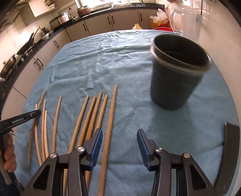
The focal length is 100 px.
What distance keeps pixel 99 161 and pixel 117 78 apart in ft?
0.535

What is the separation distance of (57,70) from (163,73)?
1.112 ft

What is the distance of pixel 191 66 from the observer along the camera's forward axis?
6.8cm

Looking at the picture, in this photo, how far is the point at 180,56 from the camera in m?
0.120

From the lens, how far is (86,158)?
6.4 centimetres

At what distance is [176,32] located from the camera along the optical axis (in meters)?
0.276

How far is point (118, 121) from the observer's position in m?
0.154

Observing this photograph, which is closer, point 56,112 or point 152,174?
point 152,174

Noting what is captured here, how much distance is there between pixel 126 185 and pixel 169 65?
0.530ft

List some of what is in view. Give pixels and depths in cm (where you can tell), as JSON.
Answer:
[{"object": "dark flat strip", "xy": [229, 148]}, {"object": "dark utensil cup", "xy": [176, 79], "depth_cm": 8.9}, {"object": "clear glass jug", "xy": [185, 20]}, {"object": "cloth", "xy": [121, 63], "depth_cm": 23.2}]

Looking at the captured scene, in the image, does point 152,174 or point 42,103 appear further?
point 42,103

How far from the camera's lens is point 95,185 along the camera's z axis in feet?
0.325

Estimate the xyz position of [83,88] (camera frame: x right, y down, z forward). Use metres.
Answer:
(-0.083, -0.022, 0.207)

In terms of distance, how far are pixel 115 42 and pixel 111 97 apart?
23.5cm

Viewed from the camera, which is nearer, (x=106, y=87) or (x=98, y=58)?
(x=106, y=87)

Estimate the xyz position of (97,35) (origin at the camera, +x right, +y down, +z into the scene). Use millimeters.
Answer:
(-106, -302, 388)

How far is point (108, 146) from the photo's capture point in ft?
0.439

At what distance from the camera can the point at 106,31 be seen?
1141 mm
